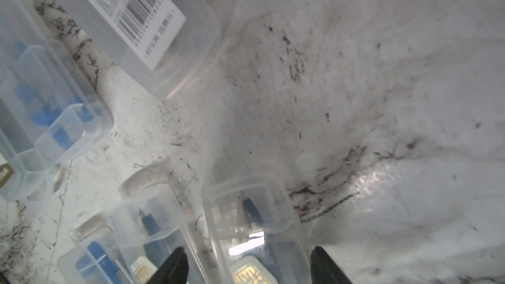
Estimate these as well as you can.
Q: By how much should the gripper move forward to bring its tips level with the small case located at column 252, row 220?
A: 12mm along the approach axis.
